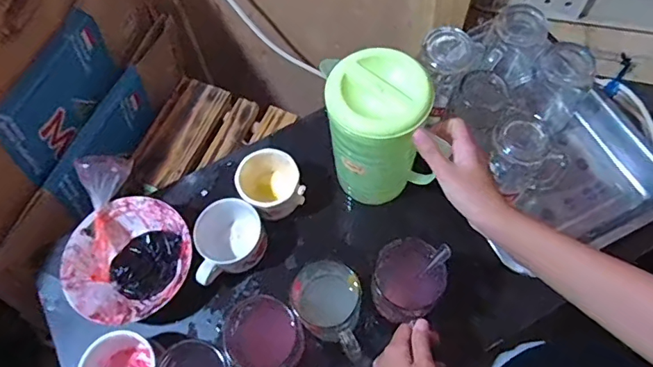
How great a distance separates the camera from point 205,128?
86.4 cm

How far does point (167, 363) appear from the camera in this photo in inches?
20.07

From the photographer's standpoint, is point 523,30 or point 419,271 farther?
point 523,30

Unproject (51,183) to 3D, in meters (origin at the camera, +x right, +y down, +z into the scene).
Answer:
(-0.394, 0.000, 0.706)

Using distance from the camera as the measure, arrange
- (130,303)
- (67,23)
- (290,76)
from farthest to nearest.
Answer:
(290,76), (67,23), (130,303)

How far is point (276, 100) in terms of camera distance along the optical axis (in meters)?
1.11

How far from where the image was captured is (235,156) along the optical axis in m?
0.71

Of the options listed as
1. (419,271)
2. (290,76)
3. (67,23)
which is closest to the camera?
(419,271)

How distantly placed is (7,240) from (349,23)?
2.092ft

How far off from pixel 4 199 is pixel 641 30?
0.99m

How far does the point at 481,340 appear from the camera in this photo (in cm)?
58.5

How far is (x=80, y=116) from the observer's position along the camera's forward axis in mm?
763

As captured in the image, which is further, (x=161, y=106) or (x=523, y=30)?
(x=161, y=106)

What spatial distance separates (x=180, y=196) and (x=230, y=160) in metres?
0.09

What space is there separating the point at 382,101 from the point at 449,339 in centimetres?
29.3

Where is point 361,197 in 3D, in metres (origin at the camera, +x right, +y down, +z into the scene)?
(0.046, 0.018, 0.649)

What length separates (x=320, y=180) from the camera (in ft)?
2.26

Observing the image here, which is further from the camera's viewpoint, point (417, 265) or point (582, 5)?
point (582, 5)

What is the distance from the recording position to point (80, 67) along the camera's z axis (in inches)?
29.41

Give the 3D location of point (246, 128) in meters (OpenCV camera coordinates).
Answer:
(-0.140, -0.095, 0.864)

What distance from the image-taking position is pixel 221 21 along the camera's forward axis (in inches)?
38.52

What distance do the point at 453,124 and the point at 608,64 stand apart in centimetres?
46.5

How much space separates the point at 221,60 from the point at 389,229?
579mm
